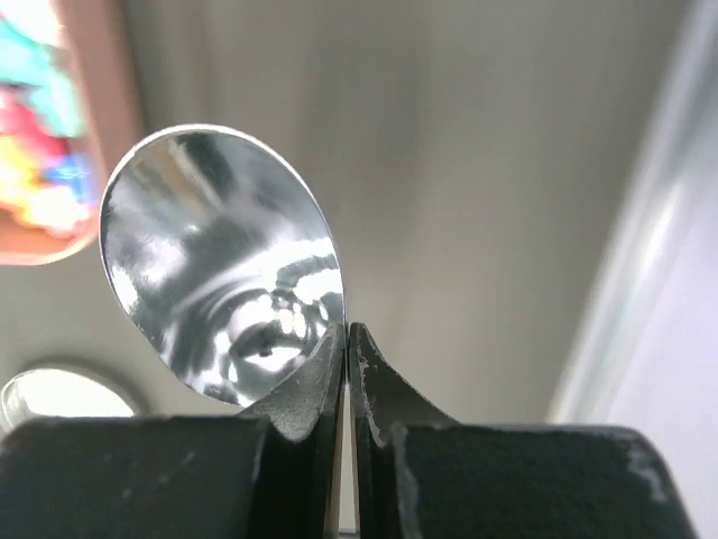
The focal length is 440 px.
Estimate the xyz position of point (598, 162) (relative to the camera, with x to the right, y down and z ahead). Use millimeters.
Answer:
(100, -46, 182)

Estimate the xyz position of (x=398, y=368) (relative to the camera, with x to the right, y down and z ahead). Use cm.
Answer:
(2.2, 5.3, 24.4)

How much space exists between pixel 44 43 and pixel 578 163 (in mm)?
204

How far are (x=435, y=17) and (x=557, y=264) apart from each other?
4.73 inches

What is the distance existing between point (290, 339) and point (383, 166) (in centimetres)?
8.4

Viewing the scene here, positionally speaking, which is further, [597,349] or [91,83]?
[597,349]

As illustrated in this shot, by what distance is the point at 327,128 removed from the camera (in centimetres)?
18.1

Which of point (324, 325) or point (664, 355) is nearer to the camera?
point (324, 325)

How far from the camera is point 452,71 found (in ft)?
0.551

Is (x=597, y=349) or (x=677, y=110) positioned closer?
(x=677, y=110)

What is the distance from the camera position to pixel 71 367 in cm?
25.6

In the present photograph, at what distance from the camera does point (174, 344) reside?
147mm

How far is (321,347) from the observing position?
0.386 ft

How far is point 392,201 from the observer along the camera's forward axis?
19.5cm

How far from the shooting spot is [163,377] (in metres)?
0.258

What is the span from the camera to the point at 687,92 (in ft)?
0.555

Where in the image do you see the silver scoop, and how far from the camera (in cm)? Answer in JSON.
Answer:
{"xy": [213, 258], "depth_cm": 14.6}
